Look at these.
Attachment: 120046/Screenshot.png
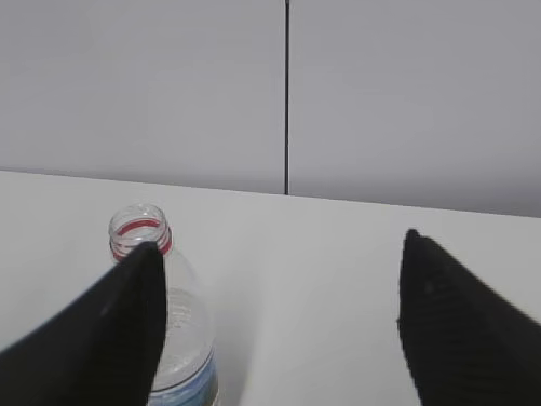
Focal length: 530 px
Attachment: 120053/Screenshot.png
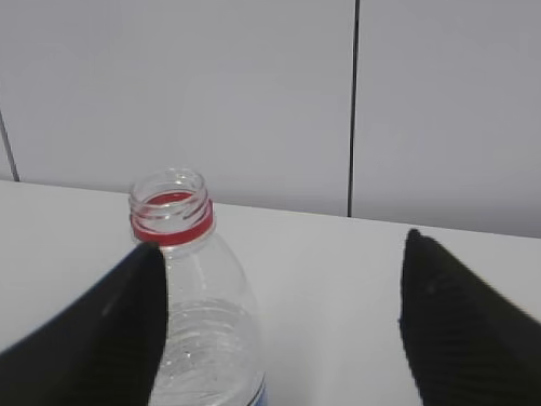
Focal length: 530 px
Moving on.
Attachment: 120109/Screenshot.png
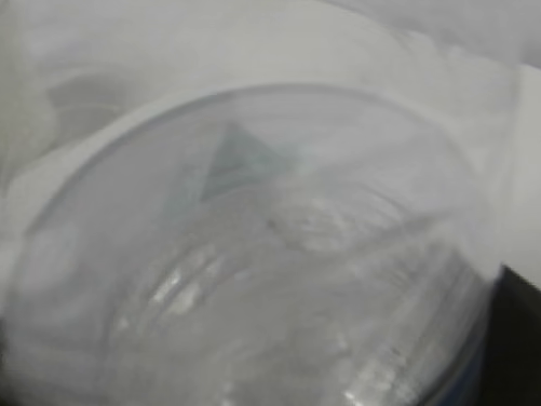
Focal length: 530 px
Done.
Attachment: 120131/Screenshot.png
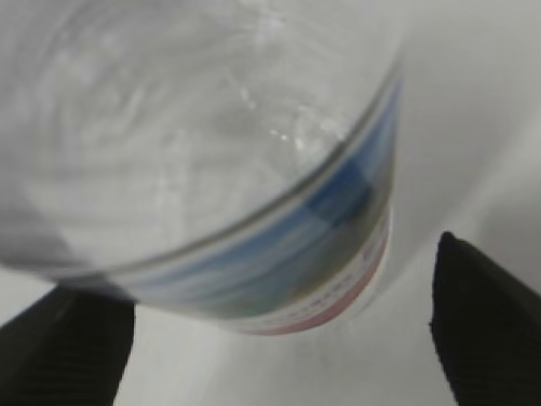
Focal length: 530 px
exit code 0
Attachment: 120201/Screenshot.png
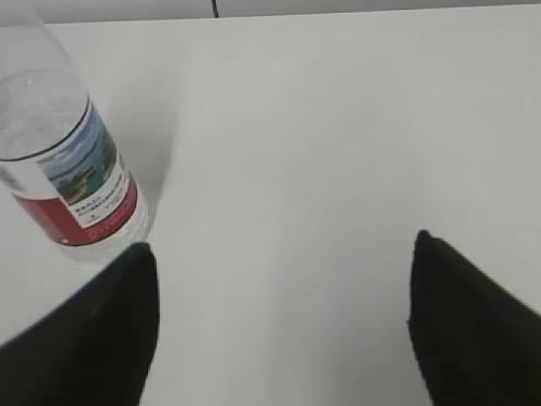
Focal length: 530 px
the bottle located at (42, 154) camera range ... 26.5 cm
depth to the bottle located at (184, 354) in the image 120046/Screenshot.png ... 32.1 cm
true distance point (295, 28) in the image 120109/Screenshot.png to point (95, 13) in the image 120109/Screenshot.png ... 19.6 cm
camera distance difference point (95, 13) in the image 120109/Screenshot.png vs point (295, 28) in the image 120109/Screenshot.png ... 8.3 cm
